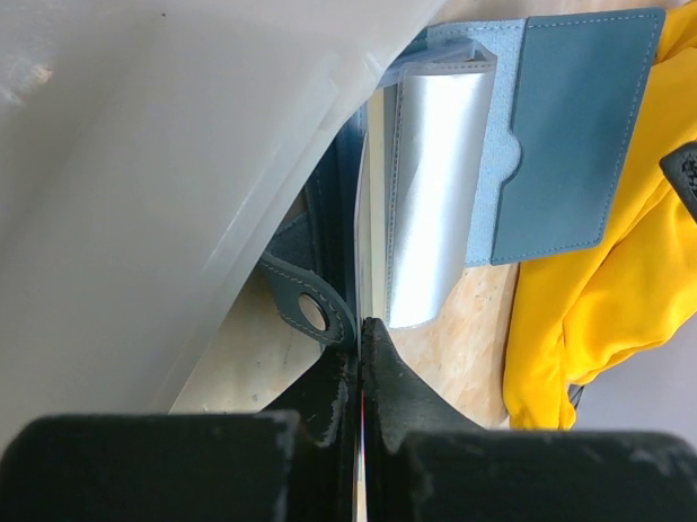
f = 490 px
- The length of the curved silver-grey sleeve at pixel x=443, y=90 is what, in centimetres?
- 8.9cm
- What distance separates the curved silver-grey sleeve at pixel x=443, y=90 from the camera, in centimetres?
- 14.0cm
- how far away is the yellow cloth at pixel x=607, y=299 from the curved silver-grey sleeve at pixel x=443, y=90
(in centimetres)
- 22.2cm
